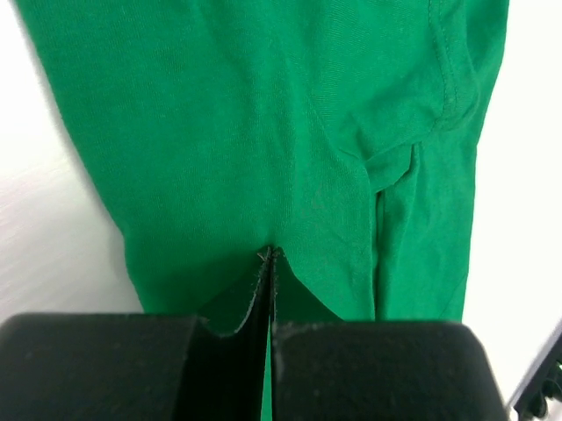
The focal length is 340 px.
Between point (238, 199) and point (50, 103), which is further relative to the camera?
point (238, 199)

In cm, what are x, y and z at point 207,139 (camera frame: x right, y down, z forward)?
(-2.7, -2.5, 11.6)

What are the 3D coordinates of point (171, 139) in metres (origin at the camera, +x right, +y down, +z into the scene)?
(-0.037, -0.024, 0.109)

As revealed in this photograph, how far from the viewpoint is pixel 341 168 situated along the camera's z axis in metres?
0.15

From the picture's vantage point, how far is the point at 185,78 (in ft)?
0.35

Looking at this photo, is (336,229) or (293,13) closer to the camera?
(293,13)

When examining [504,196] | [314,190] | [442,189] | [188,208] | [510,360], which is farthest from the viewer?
[510,360]

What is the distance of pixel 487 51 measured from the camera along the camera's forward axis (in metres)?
0.19

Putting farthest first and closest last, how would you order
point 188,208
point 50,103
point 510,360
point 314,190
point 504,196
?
point 510,360, point 504,196, point 314,190, point 188,208, point 50,103

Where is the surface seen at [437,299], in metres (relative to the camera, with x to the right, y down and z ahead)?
(0.102, 0.058, 0.229)

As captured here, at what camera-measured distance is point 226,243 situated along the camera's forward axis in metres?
0.13

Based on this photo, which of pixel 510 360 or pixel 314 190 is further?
pixel 510 360

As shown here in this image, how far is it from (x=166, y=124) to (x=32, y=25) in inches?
1.53

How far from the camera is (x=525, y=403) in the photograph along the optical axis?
481mm

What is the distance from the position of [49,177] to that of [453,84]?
0.19 metres

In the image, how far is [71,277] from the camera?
0.10 meters

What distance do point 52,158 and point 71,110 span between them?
0.01m

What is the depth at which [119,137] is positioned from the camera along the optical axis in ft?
0.33

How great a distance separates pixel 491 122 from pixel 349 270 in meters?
0.15

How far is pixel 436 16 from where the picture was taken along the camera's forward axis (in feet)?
0.55

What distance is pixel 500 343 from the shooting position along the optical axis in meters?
0.36

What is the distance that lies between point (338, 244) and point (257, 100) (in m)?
0.08

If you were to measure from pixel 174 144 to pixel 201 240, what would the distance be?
36 mm
